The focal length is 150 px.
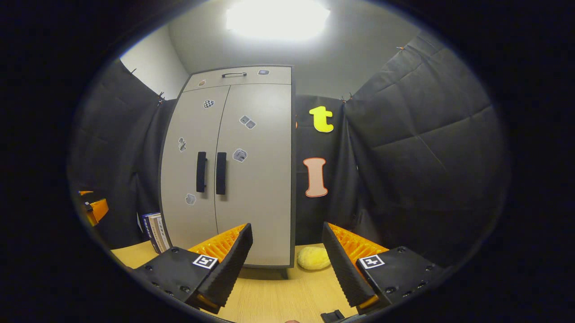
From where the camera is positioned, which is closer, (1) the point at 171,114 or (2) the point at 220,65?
(1) the point at 171,114

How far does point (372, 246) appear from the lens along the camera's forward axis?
8.4cm

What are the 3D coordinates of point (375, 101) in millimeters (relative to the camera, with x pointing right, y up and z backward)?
(549, 462, -716)

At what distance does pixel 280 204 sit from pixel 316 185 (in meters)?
0.633

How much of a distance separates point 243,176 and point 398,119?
0.796 m

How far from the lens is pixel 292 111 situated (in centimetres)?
48.0

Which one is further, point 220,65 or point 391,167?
point 220,65

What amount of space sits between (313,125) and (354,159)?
0.428 m

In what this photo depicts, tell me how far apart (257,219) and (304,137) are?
2.620 feet

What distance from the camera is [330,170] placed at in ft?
3.424

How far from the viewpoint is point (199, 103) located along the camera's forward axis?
45.2 cm

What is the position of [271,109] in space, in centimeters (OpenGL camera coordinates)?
(-6.3, 22.6, -47.7)

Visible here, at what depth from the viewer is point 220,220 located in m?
0.410

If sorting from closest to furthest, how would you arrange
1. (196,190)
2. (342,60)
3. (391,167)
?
(196,190), (391,167), (342,60)

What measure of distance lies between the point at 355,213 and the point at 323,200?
0.283 m

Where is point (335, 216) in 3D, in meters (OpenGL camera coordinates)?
(0.357, -0.452, -1.009)

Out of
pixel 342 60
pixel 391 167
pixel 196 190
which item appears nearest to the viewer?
pixel 196 190

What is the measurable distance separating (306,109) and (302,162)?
500mm

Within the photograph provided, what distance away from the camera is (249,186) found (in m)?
0.433

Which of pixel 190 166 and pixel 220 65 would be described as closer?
pixel 190 166

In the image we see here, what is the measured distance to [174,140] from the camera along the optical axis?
422mm

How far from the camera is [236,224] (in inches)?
16.27

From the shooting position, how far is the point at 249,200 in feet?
1.403
